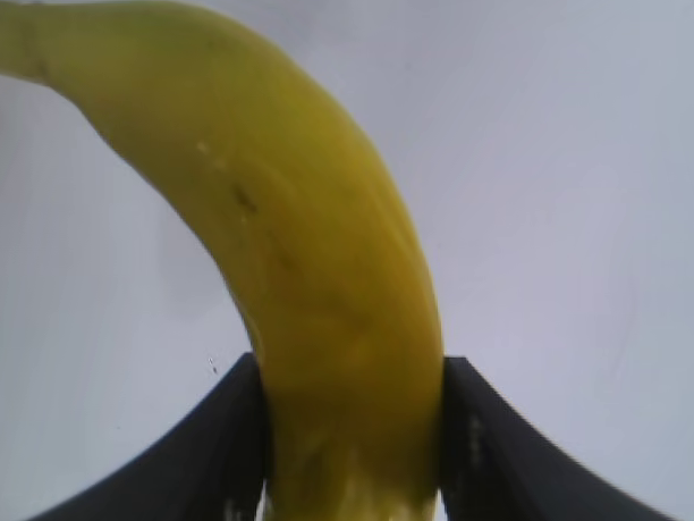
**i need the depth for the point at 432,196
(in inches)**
12

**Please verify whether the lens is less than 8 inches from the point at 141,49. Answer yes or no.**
yes

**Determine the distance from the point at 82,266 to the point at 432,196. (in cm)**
18

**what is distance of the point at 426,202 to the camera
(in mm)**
298

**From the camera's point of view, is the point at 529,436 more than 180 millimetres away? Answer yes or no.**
no

